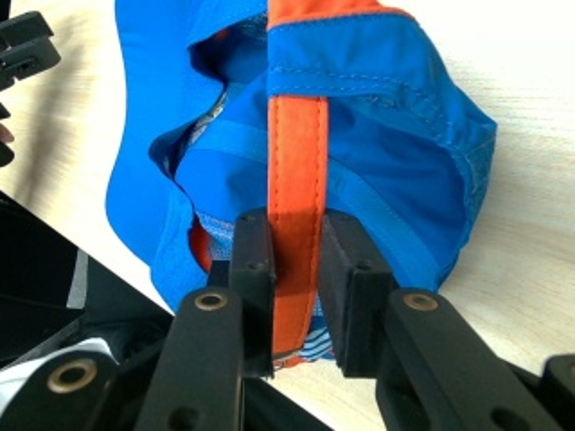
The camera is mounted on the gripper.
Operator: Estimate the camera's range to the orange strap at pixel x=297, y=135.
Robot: It's roughly 98 millimetres from the lens.
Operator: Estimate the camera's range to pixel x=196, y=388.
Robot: It's roughly 51 millimetres from the lens.
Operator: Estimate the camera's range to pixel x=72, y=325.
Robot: It's roughly 465 millimetres from the lens.
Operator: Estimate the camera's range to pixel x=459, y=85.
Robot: It's roughly 153 millimetres from the lens.
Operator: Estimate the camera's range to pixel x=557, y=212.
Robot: It's roughly 134 millimetres from the lens.
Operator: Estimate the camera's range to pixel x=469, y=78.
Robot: It's roughly 151 millimetres from the lens.
